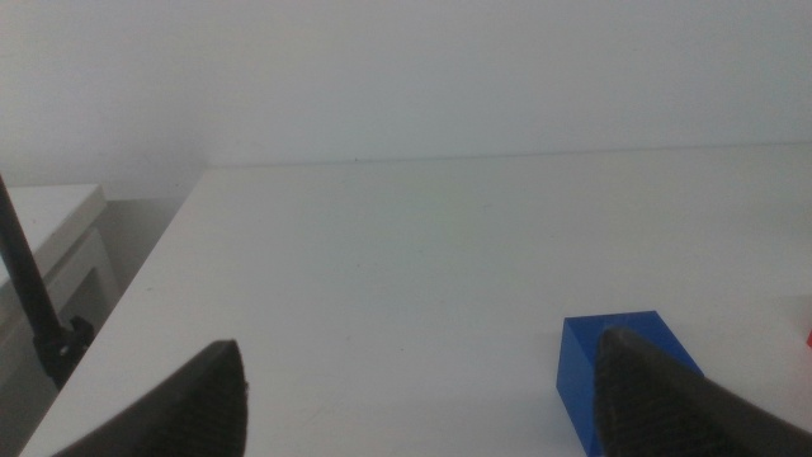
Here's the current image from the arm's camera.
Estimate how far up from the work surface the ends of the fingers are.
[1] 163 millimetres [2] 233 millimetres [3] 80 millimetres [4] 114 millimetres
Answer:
1
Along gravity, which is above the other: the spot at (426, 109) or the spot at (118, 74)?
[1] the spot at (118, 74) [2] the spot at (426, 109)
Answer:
1
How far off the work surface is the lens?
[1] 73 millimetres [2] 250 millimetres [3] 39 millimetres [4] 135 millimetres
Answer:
2
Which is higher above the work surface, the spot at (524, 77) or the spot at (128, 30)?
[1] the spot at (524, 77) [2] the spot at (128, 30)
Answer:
2
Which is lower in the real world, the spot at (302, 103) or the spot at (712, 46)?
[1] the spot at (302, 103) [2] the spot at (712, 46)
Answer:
1
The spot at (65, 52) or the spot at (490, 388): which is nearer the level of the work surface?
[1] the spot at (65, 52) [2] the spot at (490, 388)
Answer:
2
